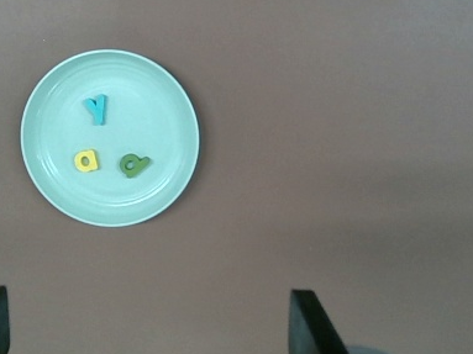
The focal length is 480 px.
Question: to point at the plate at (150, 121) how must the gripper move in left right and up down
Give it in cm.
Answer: left 2.5 cm, then up 2.1 cm

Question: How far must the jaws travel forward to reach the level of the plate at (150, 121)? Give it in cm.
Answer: 38.7 cm

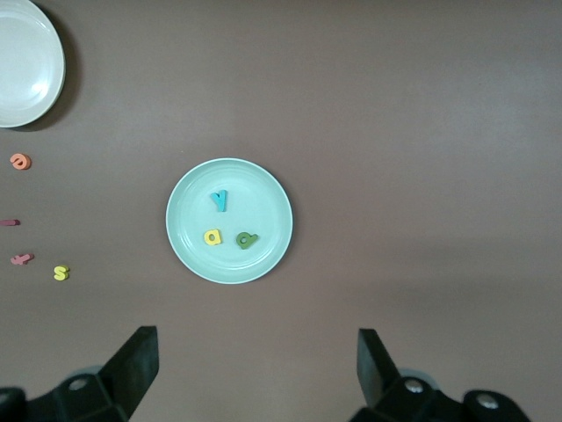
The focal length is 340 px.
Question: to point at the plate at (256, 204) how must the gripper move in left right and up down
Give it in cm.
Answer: left 2.8 cm, then up 2.8 cm

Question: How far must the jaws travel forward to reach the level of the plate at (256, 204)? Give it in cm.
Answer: 38.7 cm

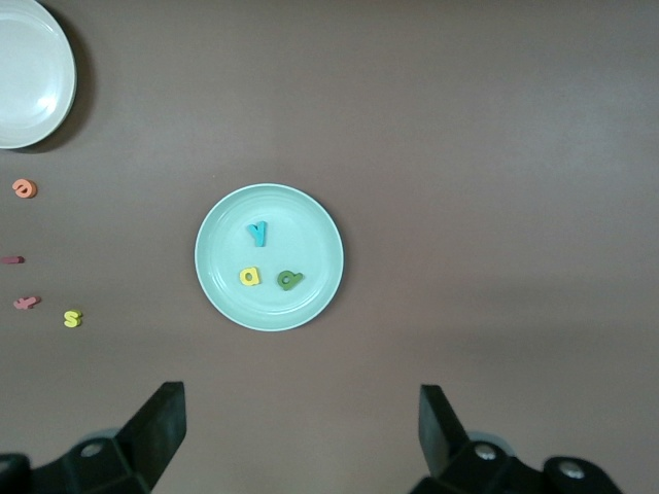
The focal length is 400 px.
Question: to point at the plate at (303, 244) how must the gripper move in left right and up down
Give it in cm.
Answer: left 2.5 cm, then up 2.1 cm

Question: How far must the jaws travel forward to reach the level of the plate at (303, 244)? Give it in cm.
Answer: 38.7 cm

